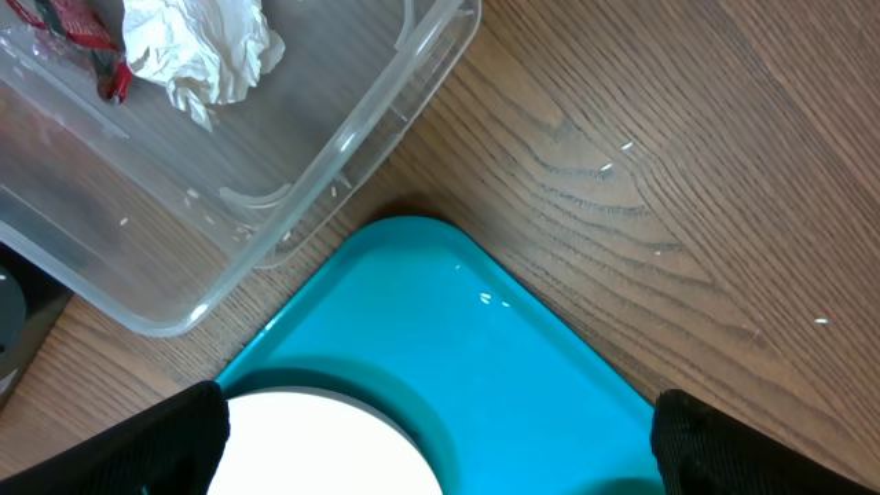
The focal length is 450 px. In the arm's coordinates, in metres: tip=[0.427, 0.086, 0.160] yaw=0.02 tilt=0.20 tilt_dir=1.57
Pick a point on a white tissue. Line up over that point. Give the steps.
White tissue: at (202, 46)
Going straight down, the gripper lands at: (440, 237)
Offset right in the picture ≈ -0.102 m
Offset up in the picture ≈ 0.092 m
Picture right, in the arm's axes = (cos(yaw), sin(yaw)) = (cos(0.02), sin(0.02)) = (1.000, 0.020)
Picture up, in the arm's axes = (-sin(yaw), cos(yaw)) = (-0.020, 1.000)
Move = offset right × picture right + offset up × picture up = -0.102 × (1.000, 0.020) + 0.092 × (-0.020, 1.000) = (-0.104, 0.090) m
Target = tip + move = (0.427, 0.086) + (-0.104, 0.090) = (0.323, 0.176) m
Length of the move = √((-0.104)² + 0.090²) = 0.138 m
Lined up already (within 0.02 m)? 0.138 ≥ 0.02, so no
